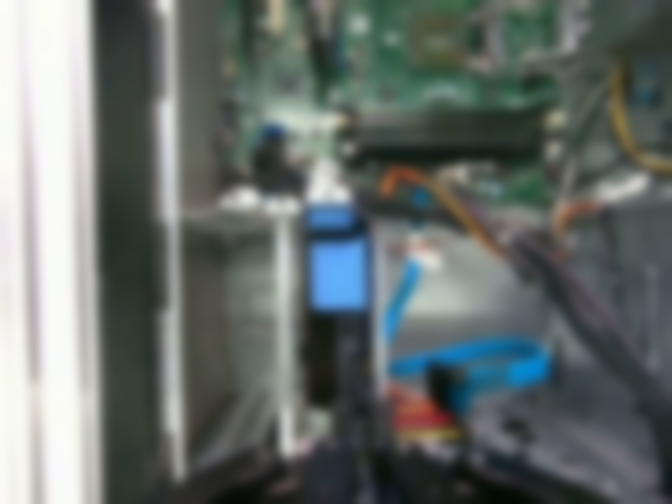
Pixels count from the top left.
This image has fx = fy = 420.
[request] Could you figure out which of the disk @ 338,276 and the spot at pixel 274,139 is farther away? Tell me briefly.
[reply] The spot at pixel 274,139 lies farther out.
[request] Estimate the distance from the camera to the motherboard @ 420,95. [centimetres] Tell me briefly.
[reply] 30.3 cm from the camera.
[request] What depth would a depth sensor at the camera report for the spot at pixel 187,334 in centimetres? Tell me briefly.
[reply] 21.9 cm, roughly.
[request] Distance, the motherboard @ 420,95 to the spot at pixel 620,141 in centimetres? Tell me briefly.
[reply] They're about 13.9 cm apart.
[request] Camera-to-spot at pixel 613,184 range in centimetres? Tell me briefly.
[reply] Around 31.0 cm.
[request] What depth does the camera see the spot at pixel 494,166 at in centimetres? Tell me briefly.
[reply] It's about 29.7 cm away.
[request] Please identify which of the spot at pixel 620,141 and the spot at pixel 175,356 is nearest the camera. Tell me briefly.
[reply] The spot at pixel 175,356 sits closer.
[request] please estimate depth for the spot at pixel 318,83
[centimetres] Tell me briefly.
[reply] Depth: 30.3 cm.
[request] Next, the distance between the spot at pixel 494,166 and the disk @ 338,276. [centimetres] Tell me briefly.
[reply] Roughly 19.0 cm.
